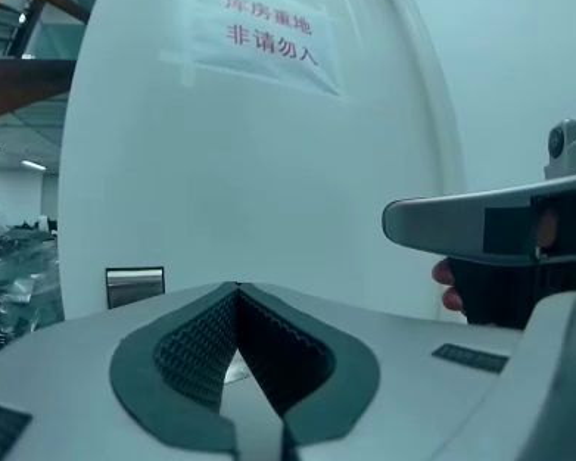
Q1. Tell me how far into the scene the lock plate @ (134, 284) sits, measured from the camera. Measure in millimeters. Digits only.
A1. 220

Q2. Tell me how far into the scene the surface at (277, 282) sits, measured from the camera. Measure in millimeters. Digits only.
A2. 332

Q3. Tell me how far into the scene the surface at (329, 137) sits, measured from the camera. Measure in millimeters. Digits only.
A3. 368

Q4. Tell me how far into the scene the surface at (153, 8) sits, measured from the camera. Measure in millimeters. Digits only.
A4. 176

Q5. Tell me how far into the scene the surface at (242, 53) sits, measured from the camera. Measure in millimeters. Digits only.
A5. 263

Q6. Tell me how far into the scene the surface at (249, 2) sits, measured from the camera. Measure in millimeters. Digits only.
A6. 258

